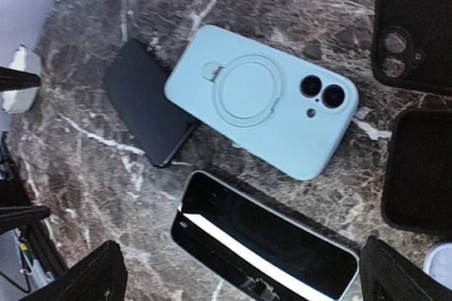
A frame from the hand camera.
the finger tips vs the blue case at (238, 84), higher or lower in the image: Lower
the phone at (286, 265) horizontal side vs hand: Right
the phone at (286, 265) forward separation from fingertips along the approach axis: 5.5 centimetres
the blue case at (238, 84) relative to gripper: Left: 0.4 centimetres, then up: 1.7 centimetres, then forward: 14.1 centimetres
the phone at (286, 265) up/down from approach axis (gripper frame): Down: 8.5 centimetres
